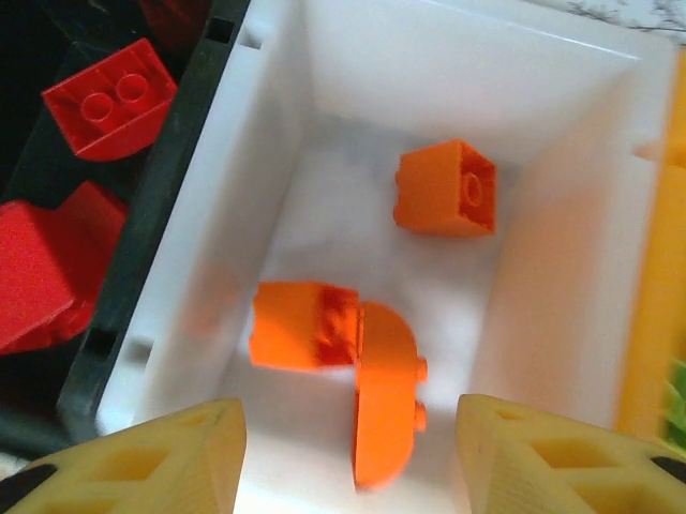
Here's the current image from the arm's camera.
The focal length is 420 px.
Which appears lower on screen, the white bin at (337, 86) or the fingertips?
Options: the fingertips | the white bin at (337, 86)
the fingertips

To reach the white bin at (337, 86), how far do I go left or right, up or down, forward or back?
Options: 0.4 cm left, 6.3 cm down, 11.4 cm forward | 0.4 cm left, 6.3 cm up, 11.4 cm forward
0.4 cm left, 6.3 cm up, 11.4 cm forward

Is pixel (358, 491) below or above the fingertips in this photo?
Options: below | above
below

